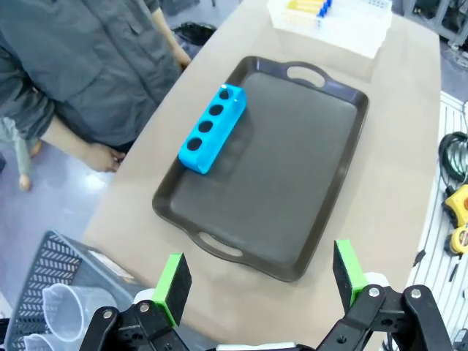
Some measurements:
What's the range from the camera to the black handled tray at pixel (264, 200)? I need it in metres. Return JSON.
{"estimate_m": 0.454}
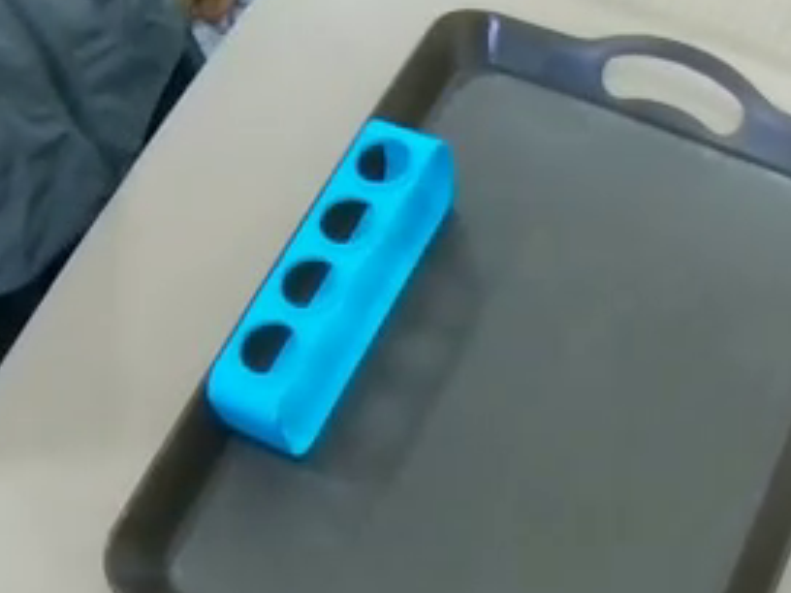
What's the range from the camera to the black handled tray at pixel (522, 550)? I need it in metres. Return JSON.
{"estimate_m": 0.488}
